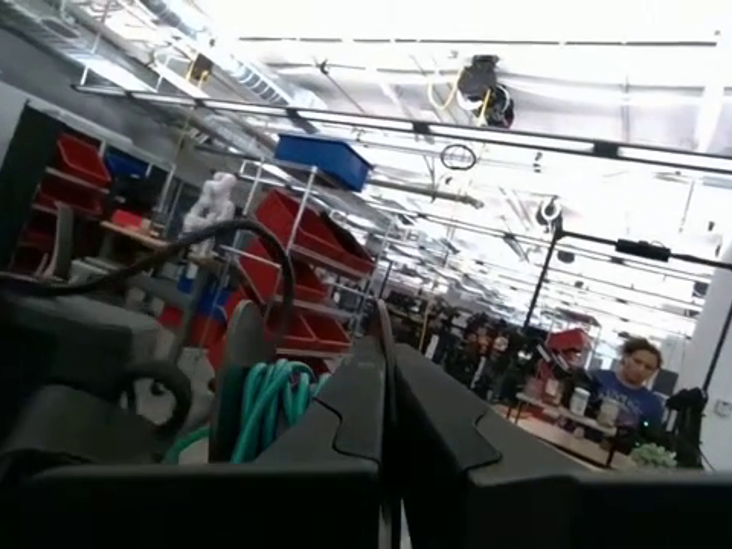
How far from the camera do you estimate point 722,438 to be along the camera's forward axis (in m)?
3.528

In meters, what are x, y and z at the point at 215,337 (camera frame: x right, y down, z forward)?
(-0.993, 0.416, 3.187)

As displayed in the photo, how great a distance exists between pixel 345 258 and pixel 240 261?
733 mm

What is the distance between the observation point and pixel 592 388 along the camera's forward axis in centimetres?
210.4

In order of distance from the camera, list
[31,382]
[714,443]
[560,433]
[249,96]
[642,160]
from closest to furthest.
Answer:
[31,382]
[560,433]
[642,160]
[714,443]
[249,96]

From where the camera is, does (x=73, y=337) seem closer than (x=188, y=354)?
Yes

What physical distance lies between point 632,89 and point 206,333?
324.9cm

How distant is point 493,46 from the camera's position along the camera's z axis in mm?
3415

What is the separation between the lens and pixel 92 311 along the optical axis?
233 millimetres

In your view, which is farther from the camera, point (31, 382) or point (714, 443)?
point (714, 443)

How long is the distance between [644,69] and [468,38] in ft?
3.687

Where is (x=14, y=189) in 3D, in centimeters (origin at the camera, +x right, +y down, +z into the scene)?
(-270.4, -65.2, 361.1)

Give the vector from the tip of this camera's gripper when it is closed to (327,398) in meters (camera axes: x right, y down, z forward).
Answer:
(-0.011, 0.000, -0.034)

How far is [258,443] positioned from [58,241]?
3597 mm

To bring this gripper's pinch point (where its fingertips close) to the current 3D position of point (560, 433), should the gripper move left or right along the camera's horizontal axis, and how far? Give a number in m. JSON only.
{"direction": "right", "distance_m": 0.830}

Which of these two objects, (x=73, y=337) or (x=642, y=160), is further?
(x=642, y=160)

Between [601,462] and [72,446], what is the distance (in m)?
2.145

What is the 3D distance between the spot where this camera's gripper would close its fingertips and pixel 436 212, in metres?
5.127

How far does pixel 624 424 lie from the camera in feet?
6.677

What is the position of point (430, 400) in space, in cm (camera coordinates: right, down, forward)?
(1.0, 2.0, 7.7)

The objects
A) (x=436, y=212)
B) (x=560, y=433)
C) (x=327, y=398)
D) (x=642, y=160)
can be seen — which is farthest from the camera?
(x=436, y=212)

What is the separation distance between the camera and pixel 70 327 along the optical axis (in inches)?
8.45

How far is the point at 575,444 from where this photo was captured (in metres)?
2.075

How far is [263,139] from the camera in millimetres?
5106

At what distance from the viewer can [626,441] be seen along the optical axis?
6.762 feet

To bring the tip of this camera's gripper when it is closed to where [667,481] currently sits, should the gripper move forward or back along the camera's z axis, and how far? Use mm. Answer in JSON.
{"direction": "back", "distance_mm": 73}

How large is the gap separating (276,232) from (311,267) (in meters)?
0.419
